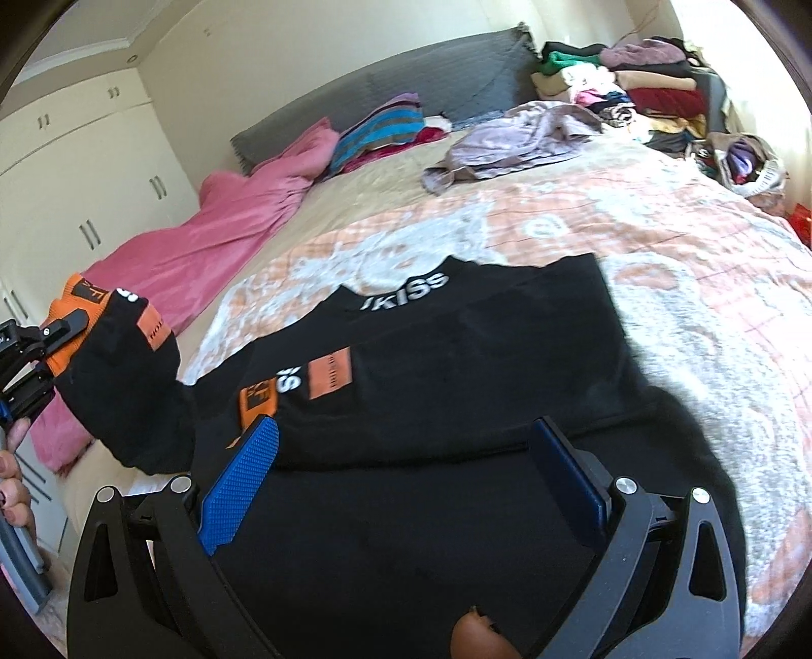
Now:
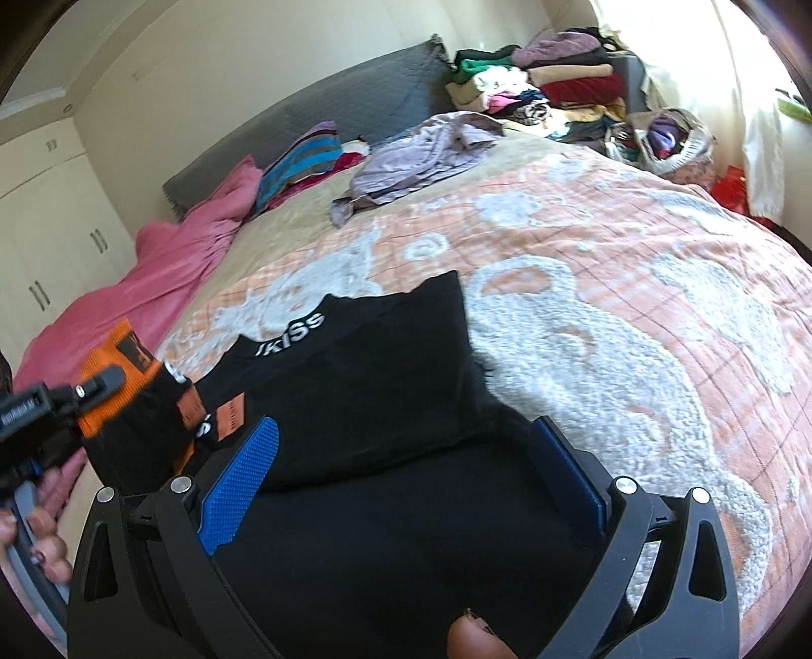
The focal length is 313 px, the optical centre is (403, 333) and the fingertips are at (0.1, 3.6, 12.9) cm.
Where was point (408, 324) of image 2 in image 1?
[554, 297]
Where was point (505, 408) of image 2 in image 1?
[665, 393]
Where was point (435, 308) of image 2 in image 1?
[582, 286]
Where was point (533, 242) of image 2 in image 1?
[655, 241]
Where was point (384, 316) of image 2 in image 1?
[525, 285]
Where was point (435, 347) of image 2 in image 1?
[590, 325]
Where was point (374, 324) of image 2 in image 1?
[516, 292]
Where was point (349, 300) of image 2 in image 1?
[476, 265]
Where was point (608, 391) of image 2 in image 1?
[735, 390]
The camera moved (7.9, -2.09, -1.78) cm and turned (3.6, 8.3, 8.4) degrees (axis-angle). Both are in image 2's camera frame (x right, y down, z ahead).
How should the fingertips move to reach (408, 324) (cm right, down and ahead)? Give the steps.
Same point in image 1: (554, 297)
Lens distortion: too large to triangulate
Estimated depth ≈ 26.3 cm
Right of the camera = (x - centre x) * depth / focal length = (408 - 403) * 26.3 / 313 = 0.4 cm
Down from the camera = (y - centre y) * depth / focal length = (324 - 333) * 26.3 / 313 = -0.8 cm
From the fingertips = (right, down, depth) - fingertips = (0.4, -0.8, 26.3) - (0.1, 3.6, 12.9) = (0.3, -4.4, 13.4) cm
Between the fingers? no
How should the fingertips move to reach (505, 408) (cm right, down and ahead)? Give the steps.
Same point in image 1: (665, 393)
Lens distortion: too large to triangulate
Estimated depth ≈ 17.1 cm
Right of the camera ≈ 5.9 cm
Down from the camera ≈ 4.4 cm
From the fingertips = (right, down, depth) - fingertips = (5.9, 4.4, 17.1) - (0.1, 3.6, 12.9) = (5.8, 0.8, 4.2) cm
Between the fingers? no
